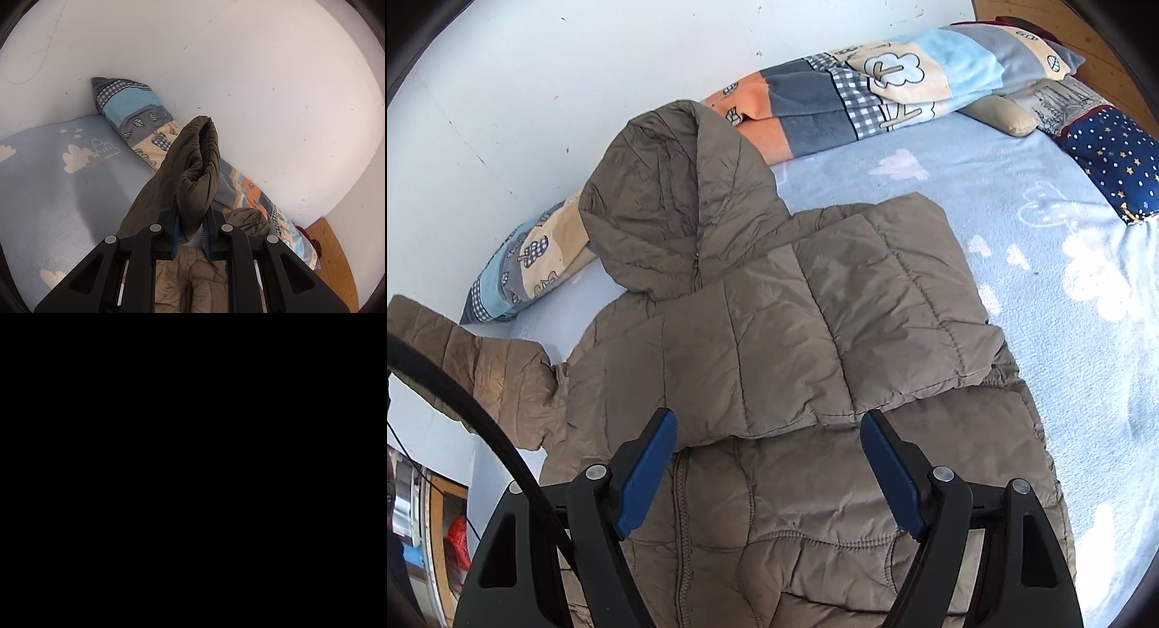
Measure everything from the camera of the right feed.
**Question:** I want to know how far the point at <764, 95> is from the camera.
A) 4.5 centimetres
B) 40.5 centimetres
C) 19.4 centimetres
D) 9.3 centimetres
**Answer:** B

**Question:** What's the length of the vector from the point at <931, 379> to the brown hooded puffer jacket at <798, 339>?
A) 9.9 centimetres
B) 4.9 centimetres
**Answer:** A

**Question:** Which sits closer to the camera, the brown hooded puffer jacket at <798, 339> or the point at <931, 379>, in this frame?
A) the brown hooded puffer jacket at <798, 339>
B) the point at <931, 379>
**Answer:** B

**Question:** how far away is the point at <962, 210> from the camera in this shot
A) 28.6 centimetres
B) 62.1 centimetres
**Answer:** A

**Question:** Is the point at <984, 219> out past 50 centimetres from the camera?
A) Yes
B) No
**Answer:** B

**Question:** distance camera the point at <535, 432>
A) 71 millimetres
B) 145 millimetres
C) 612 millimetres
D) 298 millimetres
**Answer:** D

